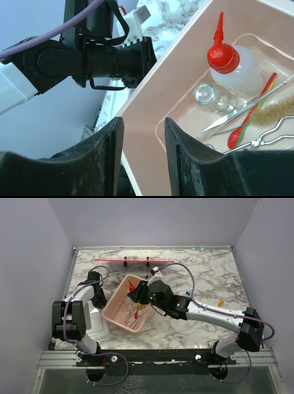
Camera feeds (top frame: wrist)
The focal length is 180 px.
### Tell me the sideways distance I'd have to cover to line up with the tan-bristled brush at (286, 108). Reply in plain English.
Seen from the wrist camera, the tan-bristled brush at (286, 108) is offset from the fingertips by 217 millimetres to the right.

### Is the gripper's aim off the pink plastic tub at (167, 87) by no more than 40 millimetres? (yes/no)
no

### Along the direction of approach, how far does the pink plastic tub at (167, 87) lie ahead of the tips? Reply in plain English.
The remaining forward travel before the fingers are even with the pink plastic tub at (167, 87) is 131 millimetres.

